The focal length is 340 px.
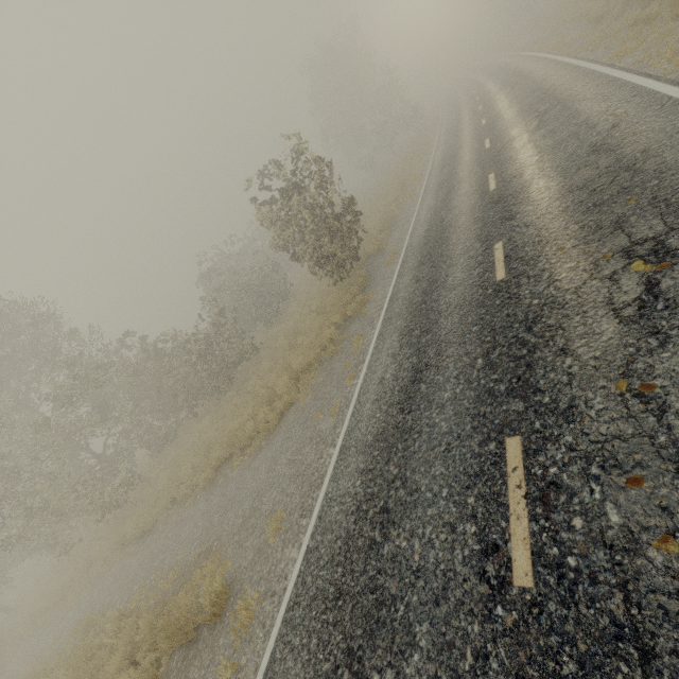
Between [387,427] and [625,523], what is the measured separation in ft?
11.7

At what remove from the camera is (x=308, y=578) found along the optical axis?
4977mm

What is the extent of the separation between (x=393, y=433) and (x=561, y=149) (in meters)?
8.25

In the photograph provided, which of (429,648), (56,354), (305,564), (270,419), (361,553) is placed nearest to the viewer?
(429,648)

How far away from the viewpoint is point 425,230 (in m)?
12.2

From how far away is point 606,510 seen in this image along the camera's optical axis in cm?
286

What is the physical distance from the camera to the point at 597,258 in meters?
4.94

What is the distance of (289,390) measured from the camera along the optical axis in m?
12.0

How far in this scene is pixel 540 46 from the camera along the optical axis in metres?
21.6

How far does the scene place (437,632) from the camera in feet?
10.4

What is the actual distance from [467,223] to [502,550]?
336 inches

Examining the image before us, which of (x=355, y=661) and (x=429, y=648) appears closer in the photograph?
(x=429, y=648)

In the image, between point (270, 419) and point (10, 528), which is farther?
point (10, 528)

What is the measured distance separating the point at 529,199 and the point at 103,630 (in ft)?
55.0

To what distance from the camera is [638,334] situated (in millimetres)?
3713

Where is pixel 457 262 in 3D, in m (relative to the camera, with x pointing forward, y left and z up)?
(8.32, -2.90, 1.89)

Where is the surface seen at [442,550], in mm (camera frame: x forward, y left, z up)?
(3672, -1119, -2278)

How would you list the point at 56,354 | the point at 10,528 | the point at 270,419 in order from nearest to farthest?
the point at 270,419 < the point at 10,528 < the point at 56,354

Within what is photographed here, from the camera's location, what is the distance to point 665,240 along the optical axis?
4320mm

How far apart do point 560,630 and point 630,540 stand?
0.87m
